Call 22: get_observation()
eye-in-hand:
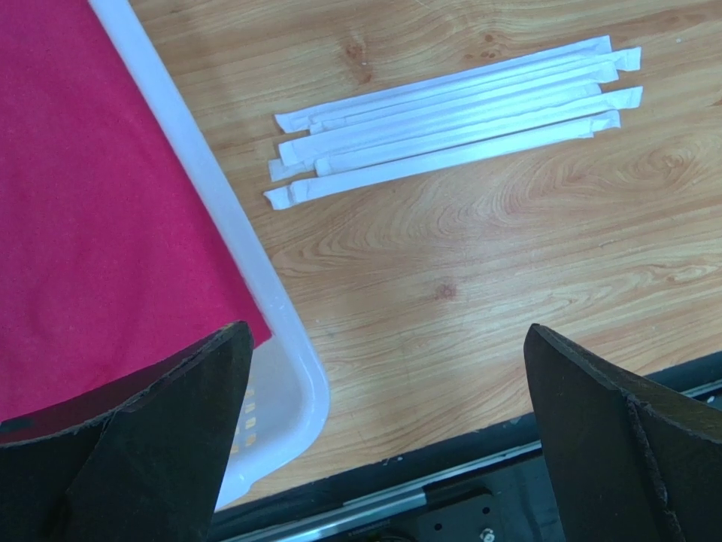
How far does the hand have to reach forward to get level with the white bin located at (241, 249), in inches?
3.0 inches
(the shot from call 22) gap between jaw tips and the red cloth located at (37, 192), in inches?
7.6 inches
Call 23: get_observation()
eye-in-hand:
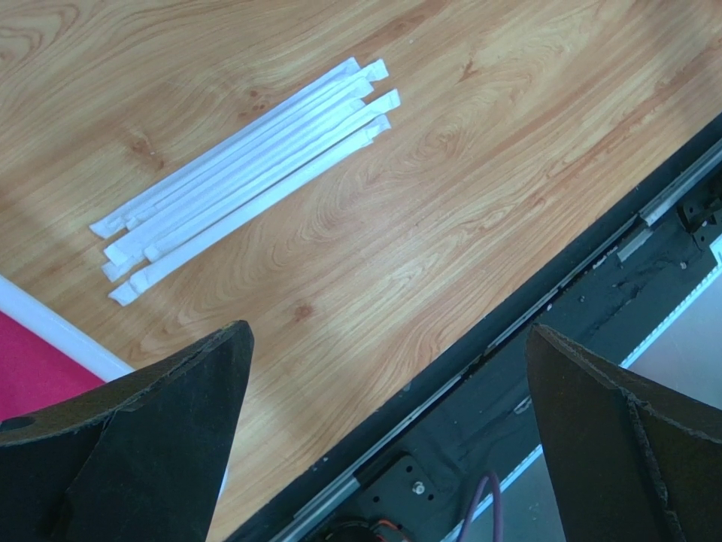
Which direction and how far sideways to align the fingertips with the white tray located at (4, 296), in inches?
7.6 inches left
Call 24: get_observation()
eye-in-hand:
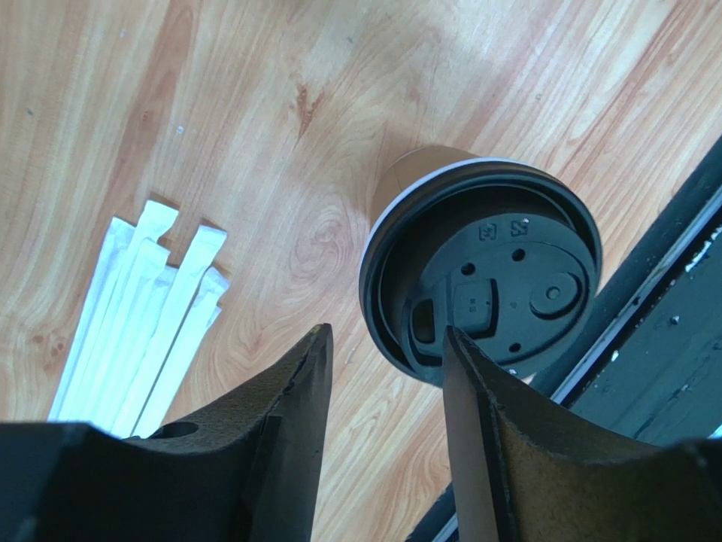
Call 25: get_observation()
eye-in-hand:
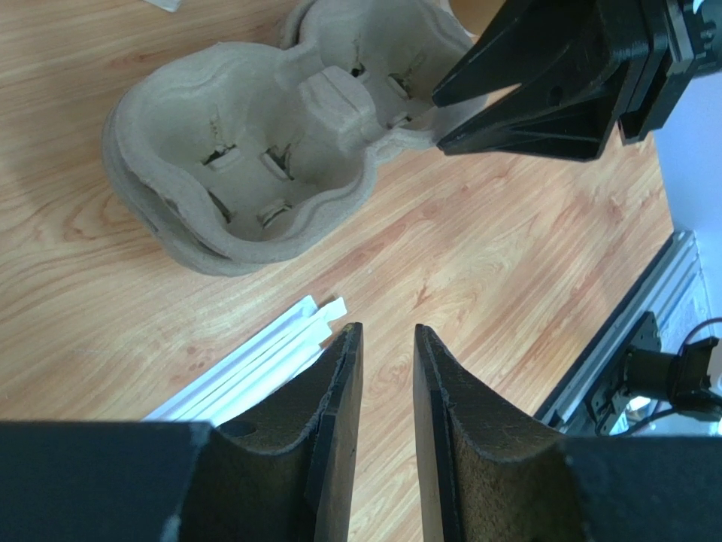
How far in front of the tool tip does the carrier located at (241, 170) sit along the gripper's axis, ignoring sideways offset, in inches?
5.3 inches
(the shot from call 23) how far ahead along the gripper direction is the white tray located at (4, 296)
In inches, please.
2.5 inches
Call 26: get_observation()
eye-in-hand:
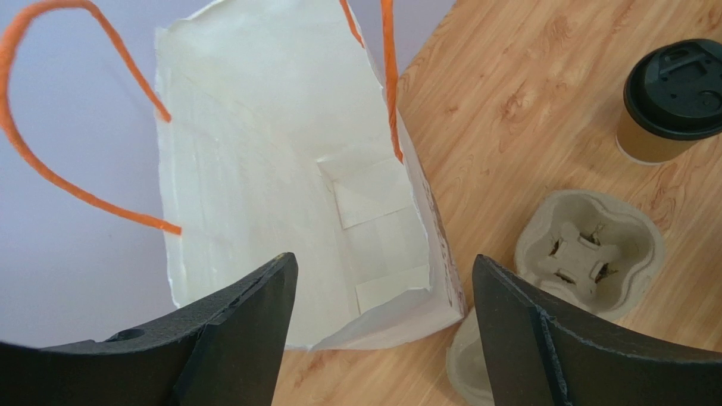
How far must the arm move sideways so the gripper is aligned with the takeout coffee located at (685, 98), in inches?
9.4 inches right
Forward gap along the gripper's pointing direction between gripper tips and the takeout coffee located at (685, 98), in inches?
7.6 inches
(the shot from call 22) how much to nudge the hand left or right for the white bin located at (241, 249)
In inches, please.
2.8 inches left
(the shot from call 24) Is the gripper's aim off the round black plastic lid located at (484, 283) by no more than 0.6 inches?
no
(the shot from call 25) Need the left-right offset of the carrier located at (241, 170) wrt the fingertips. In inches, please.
3.2 inches left
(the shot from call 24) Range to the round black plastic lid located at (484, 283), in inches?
6.3 inches
